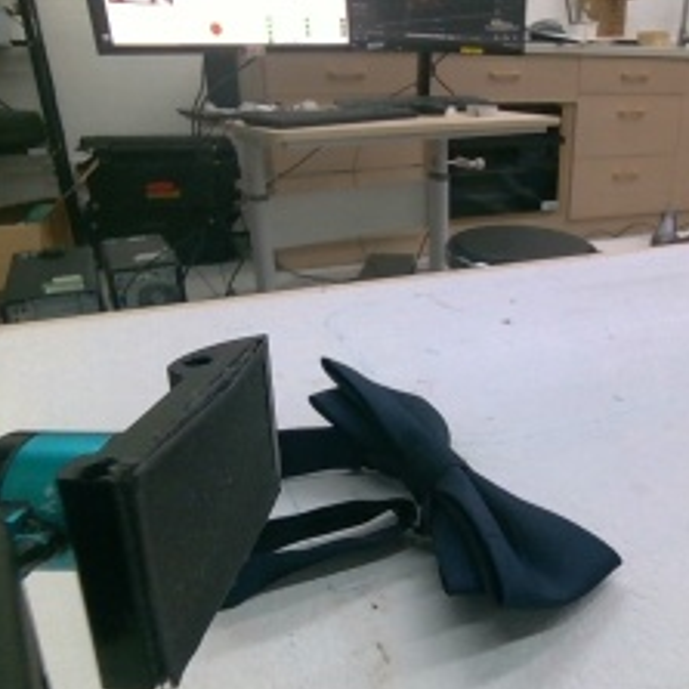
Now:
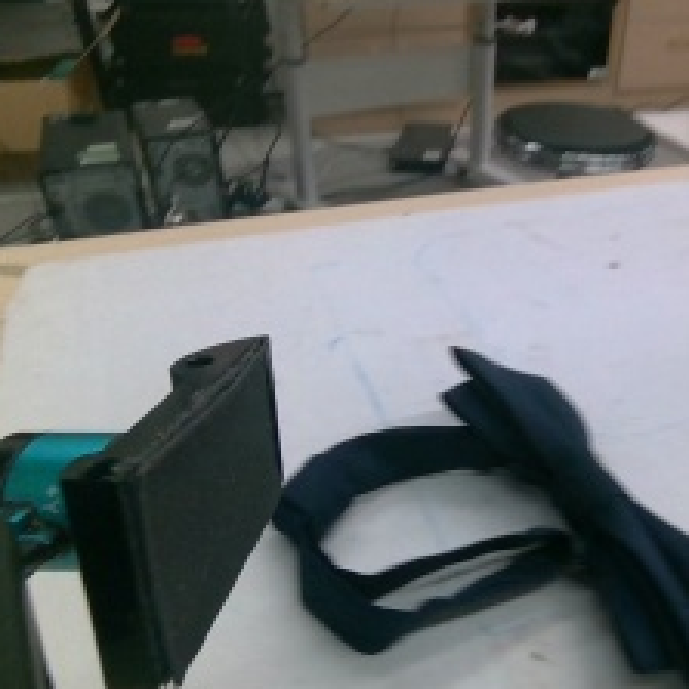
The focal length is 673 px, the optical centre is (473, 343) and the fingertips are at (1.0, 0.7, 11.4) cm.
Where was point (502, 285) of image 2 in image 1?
[400, 339]
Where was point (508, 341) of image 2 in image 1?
[396, 378]
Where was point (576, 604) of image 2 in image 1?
[419, 566]
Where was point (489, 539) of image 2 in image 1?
[338, 504]
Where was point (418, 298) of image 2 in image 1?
[321, 350]
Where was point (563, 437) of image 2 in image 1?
[415, 422]
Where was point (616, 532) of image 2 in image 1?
[447, 489]
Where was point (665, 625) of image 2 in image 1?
[478, 554]
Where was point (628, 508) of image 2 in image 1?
[464, 474]
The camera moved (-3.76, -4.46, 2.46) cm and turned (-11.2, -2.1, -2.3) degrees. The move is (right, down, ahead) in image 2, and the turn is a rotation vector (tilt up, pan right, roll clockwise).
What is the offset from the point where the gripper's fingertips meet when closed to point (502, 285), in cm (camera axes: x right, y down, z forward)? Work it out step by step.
In image 1: (400, 339)
Lens distortion: small
Without the rotation = (400, 339) rotated by (11.2, 2.1, 2.3) degrees = (427, 203)
Disparity in y = 203 - 285 = -82 px
Pixels from centre = 203 - 343 = -140 px
Depth = (focal length × move down - pixels from centre × move ahead) / disparity = (673 × (-4.46) - (-140) × 2.46) / (-82) = (-3001.58 - (-344.4)) / (-82) = -2657.18 / (-82) = 32.4 cm
Right of the camera = (x - centre x) × depth / focal length = (502 - 473) × 32.4 / 673 = 1.4 cm
Down from the camera = (y - centre y) × depth / focal length = (285 - 343) × 32.4 / 673 = -2.8 cm
Offset = (right, down, depth) - fingertips = (1.4, -2.8, 32.4) - (1.0, 0.7, 11.4) = (0.4, -3.5, 21.0) cm
Would the fingertips close on that exact spot? no
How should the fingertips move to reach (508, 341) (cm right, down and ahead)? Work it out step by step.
In image 1: (396, 378)
Lens distortion: small
Without the rotation = (396, 378) rotated by (11.2, 2.1, 2.3) degrees = (422, 243)
Disparity in y = 243 - 341 = -98 px
Pixels from centre = 243 - 343 = -100 px
Depth = (focal length × move down - pixels from centre × move ahead) / disparity = (673 × (-4.46) - (-100) × 2.46) / (-98) = (-3001.58 - (-246)) / (-98) = -2755.58 / (-98) = 28.1 cm
Right of the camera = (x - centre x) × depth / focal length = (508 - 473) × 28.1 / 673 = 1.5 cm
Down from the camera = (y - centre y) × depth / focal length = (341 - 343) × 28.1 / 673 = -0.1 cm
Offset = (right, down, depth) - fingertips = (1.5, -0.1, 28.1) - (1.0, 0.7, 11.4) = (0.5, -0.8, 16.7) cm
Would the fingertips close on that exact spot? no
